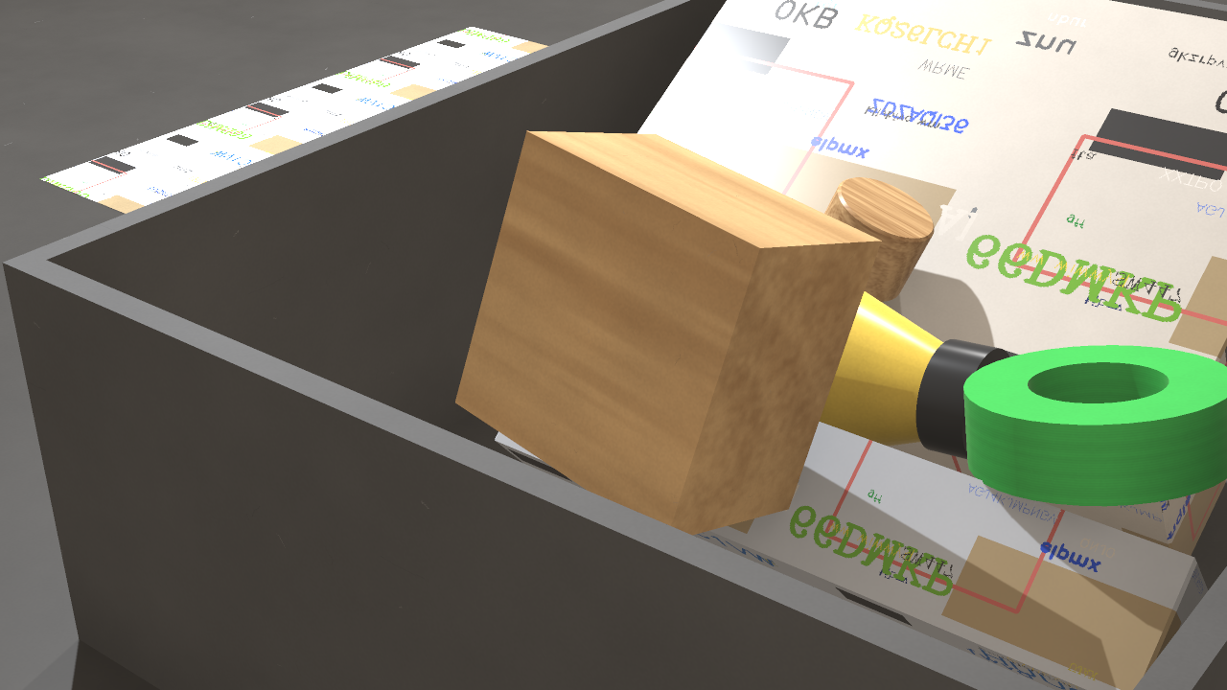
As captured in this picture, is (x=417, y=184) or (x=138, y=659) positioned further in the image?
(x=417, y=184)

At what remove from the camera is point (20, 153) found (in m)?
0.811

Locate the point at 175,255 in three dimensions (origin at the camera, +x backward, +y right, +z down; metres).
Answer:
(-0.454, -0.120, -0.025)

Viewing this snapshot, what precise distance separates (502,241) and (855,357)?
0.101m

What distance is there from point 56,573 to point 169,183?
0.309 m

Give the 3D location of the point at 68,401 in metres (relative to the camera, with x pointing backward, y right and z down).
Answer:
(-0.426, -0.140, 0.014)

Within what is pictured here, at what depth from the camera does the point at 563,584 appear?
329mm

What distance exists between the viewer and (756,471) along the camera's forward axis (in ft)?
1.262

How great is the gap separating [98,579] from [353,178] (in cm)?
13.9

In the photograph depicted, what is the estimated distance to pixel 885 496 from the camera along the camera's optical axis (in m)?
0.395

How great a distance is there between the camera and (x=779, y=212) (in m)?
0.380

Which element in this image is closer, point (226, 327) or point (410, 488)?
point (410, 488)

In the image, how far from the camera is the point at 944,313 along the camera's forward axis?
49.2cm

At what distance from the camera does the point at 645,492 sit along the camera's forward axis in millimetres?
371

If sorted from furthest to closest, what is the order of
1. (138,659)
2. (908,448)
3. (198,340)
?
1. (908,448)
2. (138,659)
3. (198,340)

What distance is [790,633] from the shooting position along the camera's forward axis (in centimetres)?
29.4

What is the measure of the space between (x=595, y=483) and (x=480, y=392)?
41 millimetres

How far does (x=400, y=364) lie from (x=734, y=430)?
0.200m

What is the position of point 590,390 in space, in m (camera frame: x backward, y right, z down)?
(-0.379, -0.005, 0.010)

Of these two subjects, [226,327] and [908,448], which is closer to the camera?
[226,327]

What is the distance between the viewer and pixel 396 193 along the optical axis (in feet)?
1.700

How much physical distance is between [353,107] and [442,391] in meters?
0.338

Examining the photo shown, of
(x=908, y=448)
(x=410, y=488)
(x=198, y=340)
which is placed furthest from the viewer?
(x=908, y=448)
